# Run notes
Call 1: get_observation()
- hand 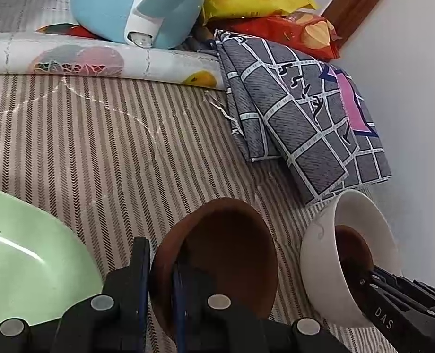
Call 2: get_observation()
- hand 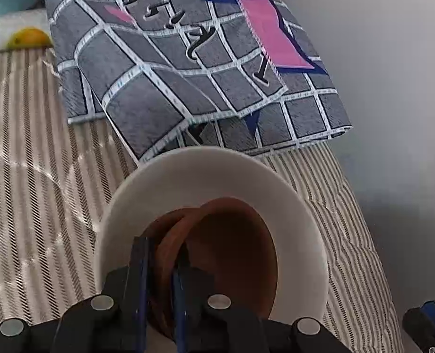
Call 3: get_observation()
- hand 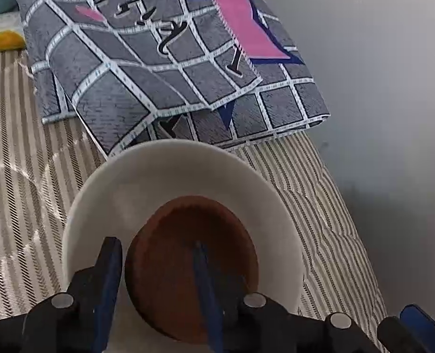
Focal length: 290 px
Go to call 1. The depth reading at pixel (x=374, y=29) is 47.9 cm.
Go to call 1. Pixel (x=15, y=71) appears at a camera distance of 17.9 cm.
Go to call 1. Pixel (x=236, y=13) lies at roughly 33.1 cm from the camera.
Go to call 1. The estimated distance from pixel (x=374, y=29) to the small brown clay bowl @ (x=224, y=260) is 58.1 cm.
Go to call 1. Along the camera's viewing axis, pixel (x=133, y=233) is 18.0 cm out.
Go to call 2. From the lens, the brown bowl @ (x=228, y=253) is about 13.6 cm away.
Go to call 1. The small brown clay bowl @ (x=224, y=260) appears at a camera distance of 13.6 cm.
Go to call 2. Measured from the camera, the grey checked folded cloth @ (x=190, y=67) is 20.6 cm away.
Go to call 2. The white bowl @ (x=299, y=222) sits 16.2 cm from the camera.
